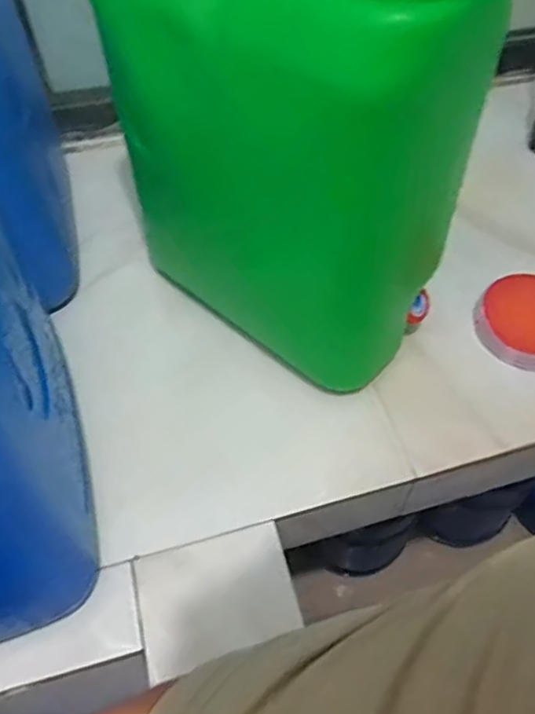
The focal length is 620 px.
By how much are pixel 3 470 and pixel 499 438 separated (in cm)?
46.9

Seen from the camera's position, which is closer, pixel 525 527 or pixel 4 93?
pixel 4 93

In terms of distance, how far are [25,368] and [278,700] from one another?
0.308m

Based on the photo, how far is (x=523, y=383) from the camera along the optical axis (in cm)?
65.6

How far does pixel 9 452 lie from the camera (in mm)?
382

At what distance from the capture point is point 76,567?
1.648 ft

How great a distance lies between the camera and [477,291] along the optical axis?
2.546 feet

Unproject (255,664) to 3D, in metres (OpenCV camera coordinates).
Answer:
(-0.004, 0.102, 0.209)

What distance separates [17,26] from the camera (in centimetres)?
73.6

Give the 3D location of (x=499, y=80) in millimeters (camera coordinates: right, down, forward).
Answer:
(384, -458, 1003)

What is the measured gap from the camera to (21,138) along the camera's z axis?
613 millimetres

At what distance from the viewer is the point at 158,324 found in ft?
2.574

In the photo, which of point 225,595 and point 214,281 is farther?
point 214,281

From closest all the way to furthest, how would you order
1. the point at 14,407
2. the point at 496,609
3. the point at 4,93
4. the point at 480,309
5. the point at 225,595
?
the point at 496,609 < the point at 14,407 < the point at 225,595 < the point at 4,93 < the point at 480,309

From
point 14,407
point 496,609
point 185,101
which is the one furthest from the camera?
point 185,101

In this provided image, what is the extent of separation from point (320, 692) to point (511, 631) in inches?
2.45

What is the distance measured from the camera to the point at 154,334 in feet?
2.588

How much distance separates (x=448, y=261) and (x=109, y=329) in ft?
1.425

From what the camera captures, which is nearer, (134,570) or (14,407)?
(14,407)

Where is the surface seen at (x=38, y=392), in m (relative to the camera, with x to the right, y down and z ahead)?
(-0.157, 0.024, 0.436)

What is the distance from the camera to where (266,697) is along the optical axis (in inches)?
7.68

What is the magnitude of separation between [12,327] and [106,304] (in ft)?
1.125

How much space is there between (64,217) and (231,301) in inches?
8.87
